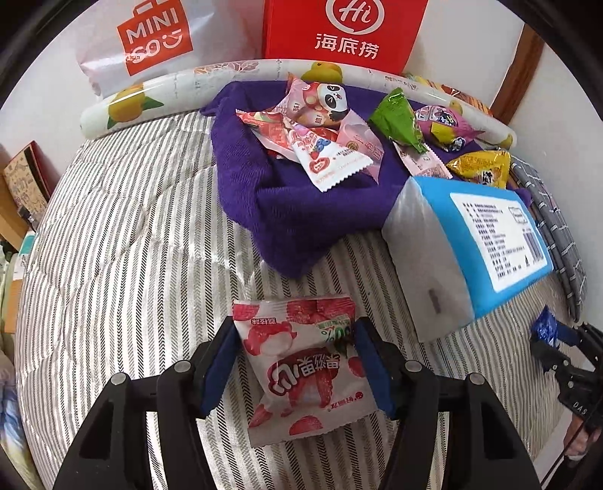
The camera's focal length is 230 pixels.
Check whether the distance from the camera to the purple towel seen at (279, 210) is below 200 millimeters. Format: JSON
=> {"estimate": true}
Please compute the straight-line distance between the purple towel seen at (279, 210) and the striped bed seen at (124, 263). In mm, please. Format: JSON
=> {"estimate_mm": 116}
Give an estimate of the distance between point (354, 84) and the red-and-white strawberry packet seen at (302, 369). In mm, please. Format: JSON
=> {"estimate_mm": 322}
Where along the depth axis is the striped bed seen at (124, 263), counting from the camera in mm? Format: JSON
=> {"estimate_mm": 130}
